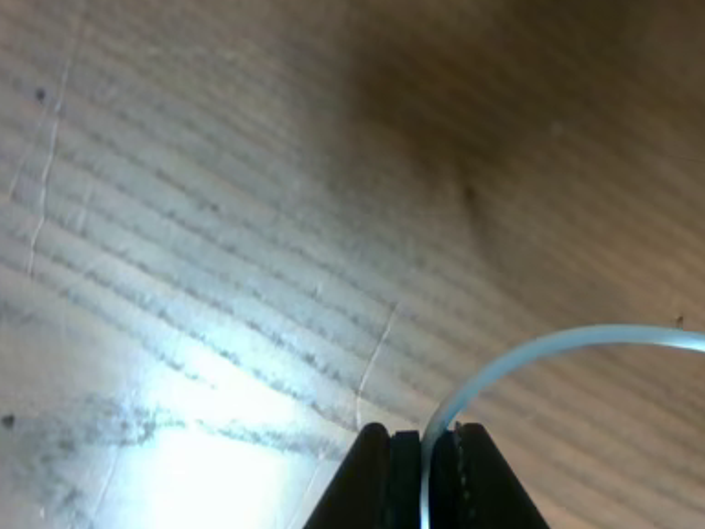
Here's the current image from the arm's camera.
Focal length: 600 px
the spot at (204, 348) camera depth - 15.0 centimeters
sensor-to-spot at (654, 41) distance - 12.7 centimeters
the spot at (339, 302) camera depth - 14.7 centimeters
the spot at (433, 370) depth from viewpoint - 15.3 centimeters
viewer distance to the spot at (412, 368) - 15.3 centimeters
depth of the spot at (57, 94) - 13.1 centimeters
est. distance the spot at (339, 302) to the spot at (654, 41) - 9.6 centimeters
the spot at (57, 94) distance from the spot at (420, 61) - 7.7 centimeters
